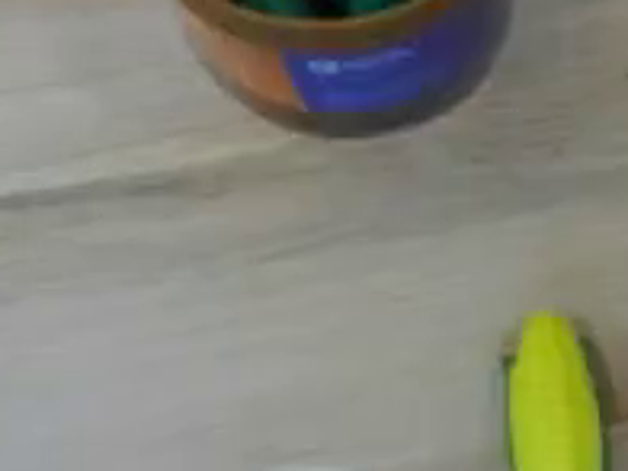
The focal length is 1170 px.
Is the spot at (591, 171) less than 800 mm from the camera? True or false?
true
What's the range from the camera to the spot at (91, 232)?
around 490 mm
How far is the spot at (424, 398) from me, looking through this camera?
around 446 mm
the depth at the yellow-green vegetable at pixel (549, 424)?
around 408 mm
How far back from the lens is the spot at (427, 289)?
around 462 mm
Tell me the distance from the viewpoint to the spot at (203, 219).
around 487 mm
The spot at (523, 309) to the yellow-green vegetable at pixel (549, 424), how far?
around 60 mm
Estimate the distance from the camera to the spot at (523, 309).
around 453 mm
